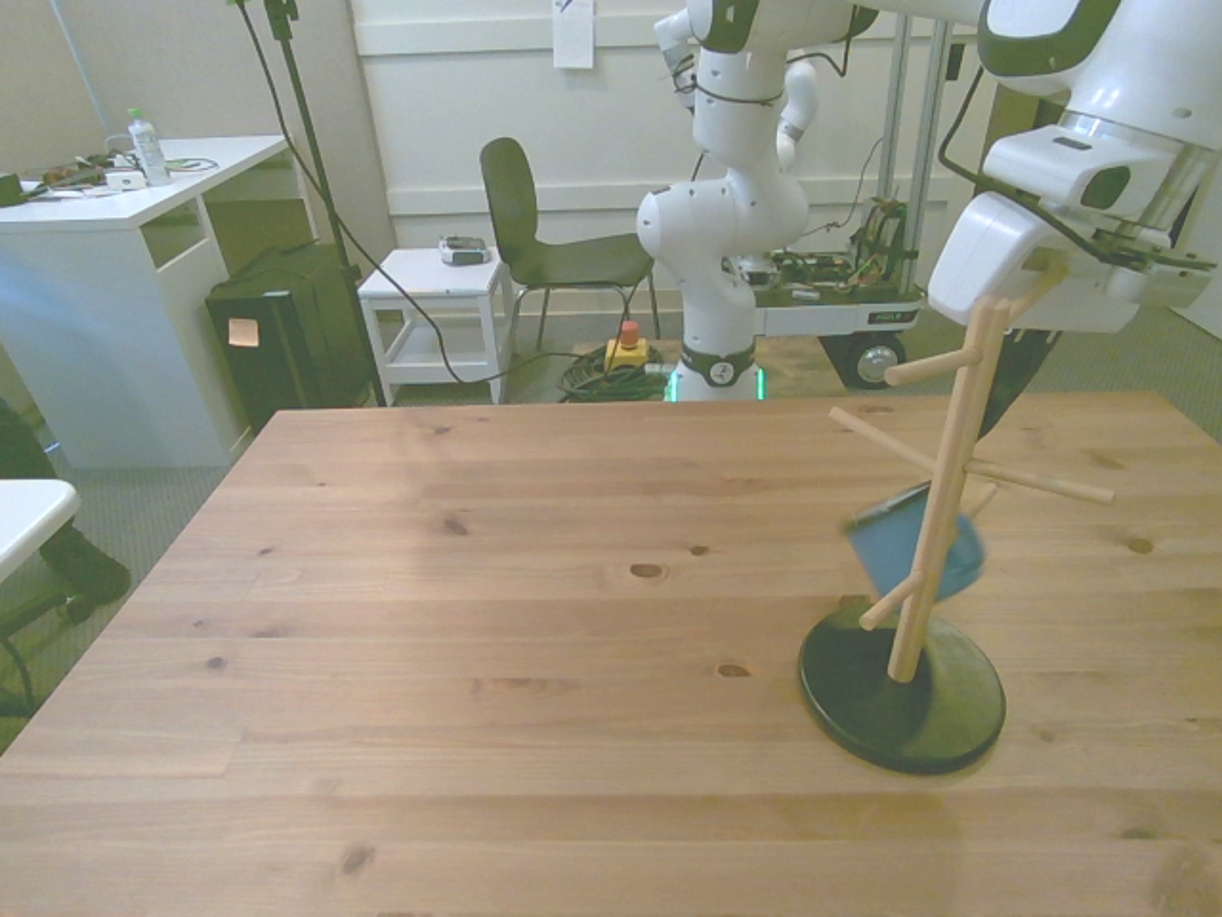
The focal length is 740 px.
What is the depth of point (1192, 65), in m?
0.400
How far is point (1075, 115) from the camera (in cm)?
44.5
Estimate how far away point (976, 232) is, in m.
0.443
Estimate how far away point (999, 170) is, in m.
0.439
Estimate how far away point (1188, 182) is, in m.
0.428
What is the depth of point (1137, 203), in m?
0.428
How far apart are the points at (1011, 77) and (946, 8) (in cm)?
19.0
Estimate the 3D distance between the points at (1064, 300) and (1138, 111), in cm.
11.6
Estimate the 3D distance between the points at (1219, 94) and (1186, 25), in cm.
4.2
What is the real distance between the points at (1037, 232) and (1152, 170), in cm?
7.0
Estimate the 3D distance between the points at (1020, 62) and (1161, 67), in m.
0.086
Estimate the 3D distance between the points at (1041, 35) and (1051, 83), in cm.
3.8
